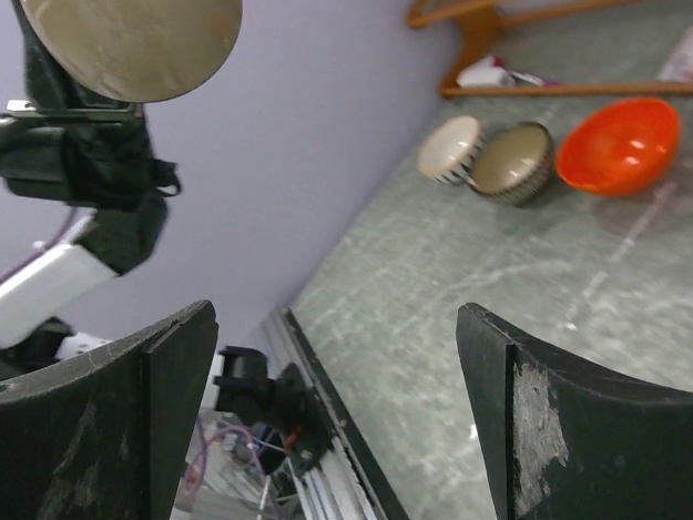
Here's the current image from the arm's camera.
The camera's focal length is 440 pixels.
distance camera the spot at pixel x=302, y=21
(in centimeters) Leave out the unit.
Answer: 73.3
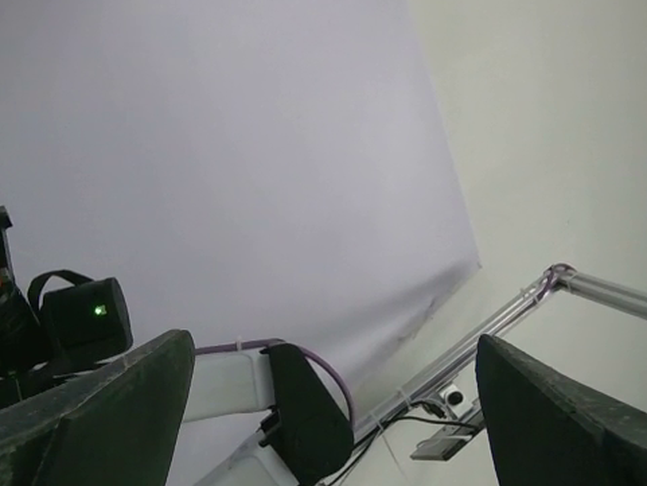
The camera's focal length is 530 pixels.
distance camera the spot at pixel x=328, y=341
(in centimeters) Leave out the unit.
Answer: 86.7
